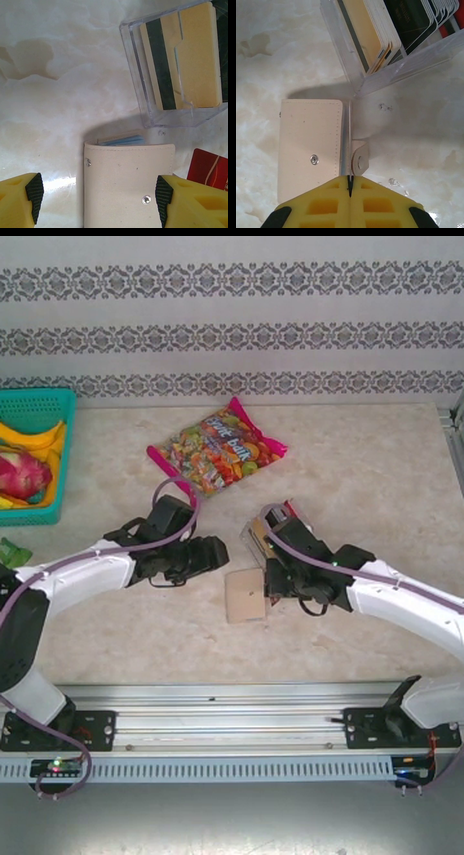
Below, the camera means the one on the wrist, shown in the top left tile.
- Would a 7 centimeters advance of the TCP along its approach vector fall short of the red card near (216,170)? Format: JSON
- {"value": false}
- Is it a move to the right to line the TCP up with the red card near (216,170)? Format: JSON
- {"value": true}
